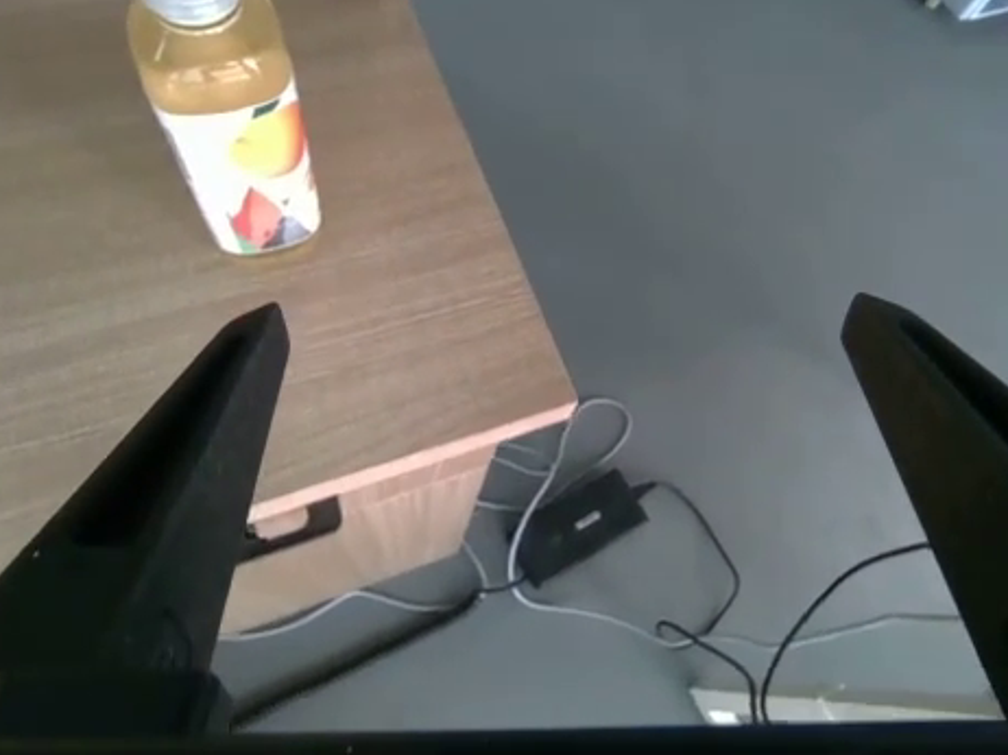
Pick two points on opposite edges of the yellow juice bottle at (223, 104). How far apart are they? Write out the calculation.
Actual span ≈ 5.9 cm
Edges: (160, 124), (295, 82)
Span in the image = sqrt((295 - 160)^2 + (124 - 82)^2) = 141 px
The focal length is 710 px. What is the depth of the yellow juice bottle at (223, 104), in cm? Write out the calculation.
Depth = focal length * actual span / span in the image = 710 * 5.9 / 141 = 29.7 cm
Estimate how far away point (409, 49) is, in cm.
48.8
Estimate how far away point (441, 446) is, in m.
0.376
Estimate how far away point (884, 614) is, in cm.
112.5
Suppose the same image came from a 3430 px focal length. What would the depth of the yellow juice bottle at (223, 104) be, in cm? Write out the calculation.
Depth = focal length * actual span / span in the image = 3430 * 5.9 / 141 = 143.5 cm
